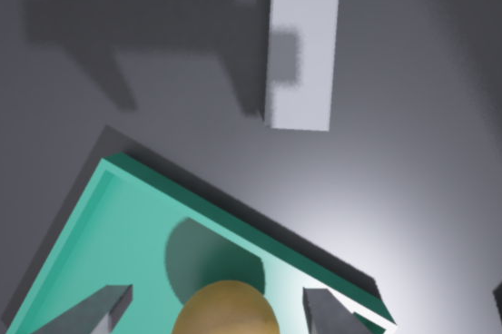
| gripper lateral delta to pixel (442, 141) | right: 4.4 inches |
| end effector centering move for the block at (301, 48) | right: 1.3 inches, up: 3.4 inches |
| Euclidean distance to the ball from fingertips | 1.6 inches |
